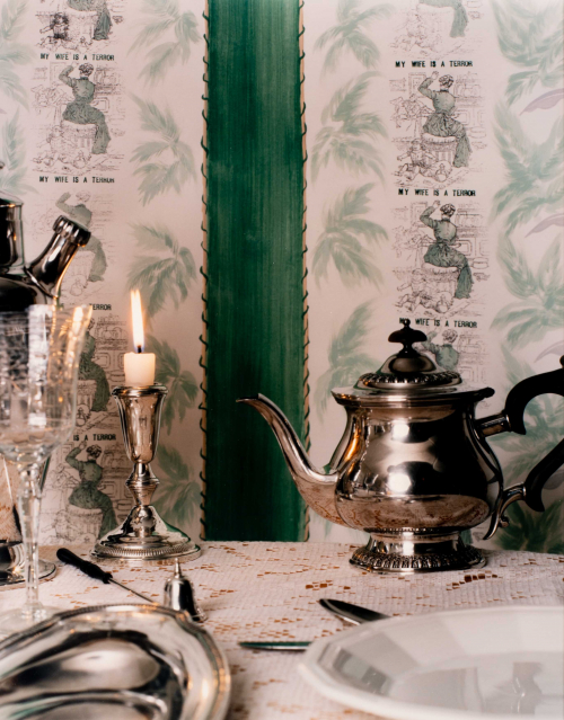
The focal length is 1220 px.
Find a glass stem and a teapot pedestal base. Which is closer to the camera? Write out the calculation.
Glass stem: at (31, 531), depth ≈ 78.3 cm
Teapot pedestal base: at (416, 554), depth ≈ 93.3 cm
Depths: 78.3 < 93.3
Closer: glass stem
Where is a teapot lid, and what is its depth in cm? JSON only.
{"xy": [408, 367], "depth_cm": 94.4}
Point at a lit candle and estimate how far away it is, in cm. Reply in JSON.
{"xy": [138, 358], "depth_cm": 99.5}
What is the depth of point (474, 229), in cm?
118.1
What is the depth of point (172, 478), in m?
1.208
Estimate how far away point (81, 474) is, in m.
1.211
